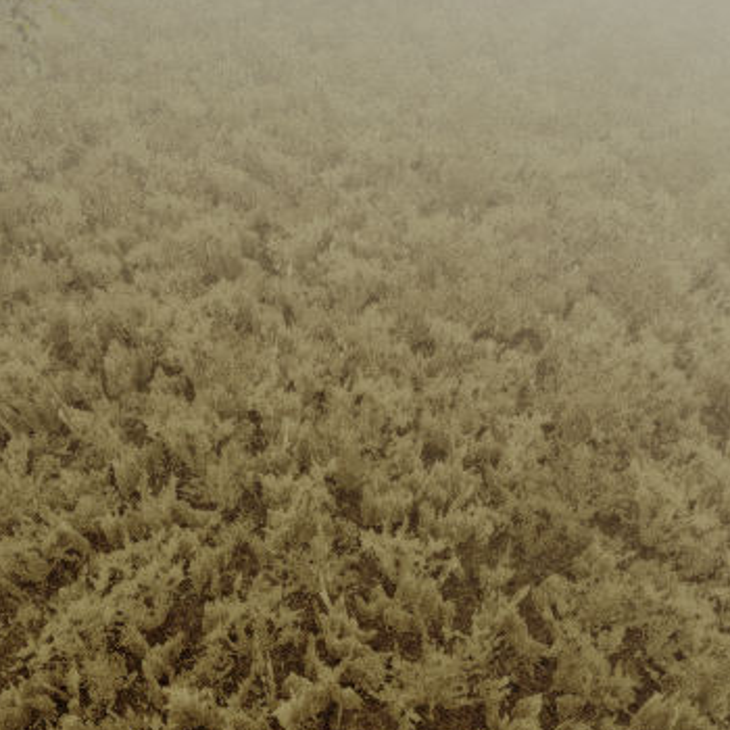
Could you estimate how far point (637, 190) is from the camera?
28.3ft

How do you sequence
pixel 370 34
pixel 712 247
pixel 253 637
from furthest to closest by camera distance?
pixel 370 34 > pixel 712 247 > pixel 253 637

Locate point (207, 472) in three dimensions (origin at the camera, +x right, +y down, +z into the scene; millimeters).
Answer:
(-1098, 765, 4639)

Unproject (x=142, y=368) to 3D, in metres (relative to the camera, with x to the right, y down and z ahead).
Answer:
(-1.94, 0.05, 5.92)

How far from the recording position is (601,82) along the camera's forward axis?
10.6 meters

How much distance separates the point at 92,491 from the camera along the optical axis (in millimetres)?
4570

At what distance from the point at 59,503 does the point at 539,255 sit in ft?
17.8

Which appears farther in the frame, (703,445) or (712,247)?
(712,247)

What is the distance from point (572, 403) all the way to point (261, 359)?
8.45 ft

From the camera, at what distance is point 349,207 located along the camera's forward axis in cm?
849

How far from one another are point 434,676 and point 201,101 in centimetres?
838

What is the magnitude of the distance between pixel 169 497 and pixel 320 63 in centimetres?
858

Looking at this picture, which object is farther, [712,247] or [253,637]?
[712,247]

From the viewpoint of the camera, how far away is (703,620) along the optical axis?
378 cm

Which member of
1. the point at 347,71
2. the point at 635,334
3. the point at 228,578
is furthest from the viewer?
the point at 347,71

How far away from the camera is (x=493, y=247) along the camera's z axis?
23.7 ft

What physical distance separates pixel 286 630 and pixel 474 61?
33.7 ft

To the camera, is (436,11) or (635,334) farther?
(436,11)

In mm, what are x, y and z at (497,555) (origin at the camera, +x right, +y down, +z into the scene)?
(963, 1395, 4713)

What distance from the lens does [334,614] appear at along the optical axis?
4.03m

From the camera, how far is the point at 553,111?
10.1 metres

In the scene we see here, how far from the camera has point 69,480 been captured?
470 cm

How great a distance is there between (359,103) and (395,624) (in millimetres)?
8331
